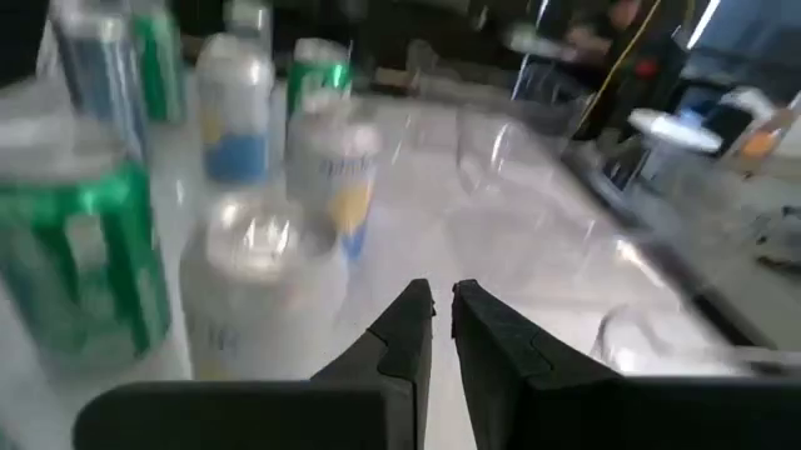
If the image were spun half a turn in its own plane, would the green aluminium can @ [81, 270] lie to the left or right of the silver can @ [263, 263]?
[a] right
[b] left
[a] right
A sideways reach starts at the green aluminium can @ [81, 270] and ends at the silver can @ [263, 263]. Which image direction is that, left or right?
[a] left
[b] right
[b] right
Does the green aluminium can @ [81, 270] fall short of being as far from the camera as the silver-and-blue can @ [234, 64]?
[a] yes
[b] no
[a] yes
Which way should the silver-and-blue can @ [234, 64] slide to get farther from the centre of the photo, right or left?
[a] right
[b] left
[b] left
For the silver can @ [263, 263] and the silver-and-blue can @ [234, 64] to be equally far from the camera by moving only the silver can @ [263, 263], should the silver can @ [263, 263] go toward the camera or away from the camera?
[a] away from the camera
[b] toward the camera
[a] away from the camera
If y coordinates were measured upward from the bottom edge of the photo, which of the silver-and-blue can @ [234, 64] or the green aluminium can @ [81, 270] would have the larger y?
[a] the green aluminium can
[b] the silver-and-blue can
[b] the silver-and-blue can
